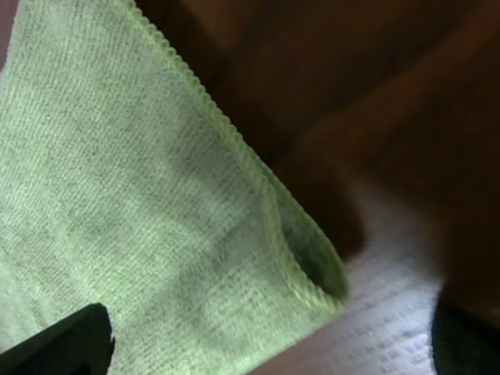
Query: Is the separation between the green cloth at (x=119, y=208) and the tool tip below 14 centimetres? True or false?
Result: true
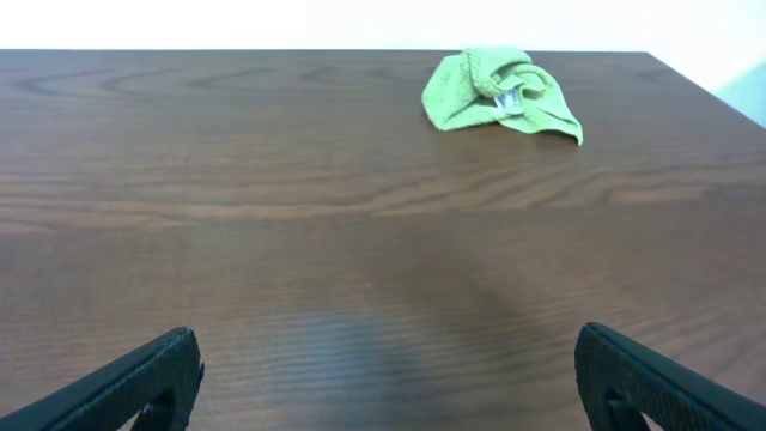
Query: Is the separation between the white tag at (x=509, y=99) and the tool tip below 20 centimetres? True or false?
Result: false
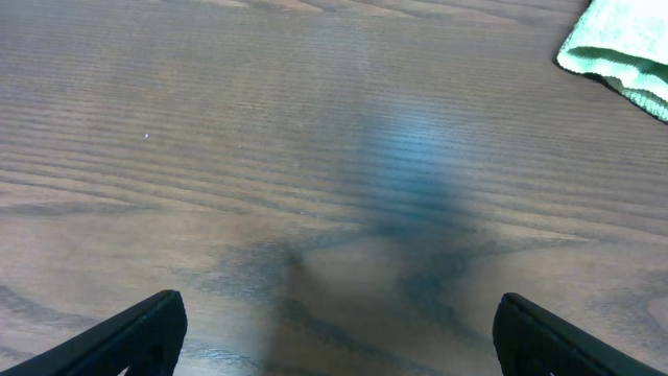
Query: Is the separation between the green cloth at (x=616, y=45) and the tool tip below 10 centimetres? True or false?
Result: false
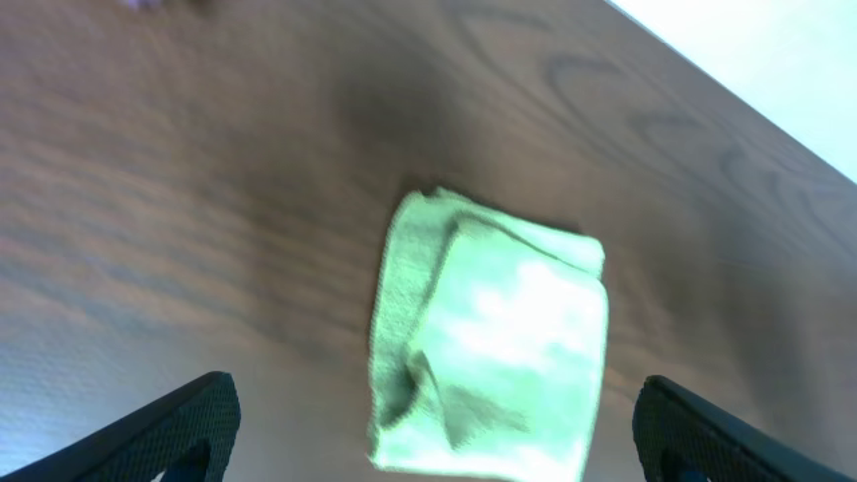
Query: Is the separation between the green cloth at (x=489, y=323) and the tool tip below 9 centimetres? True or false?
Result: false
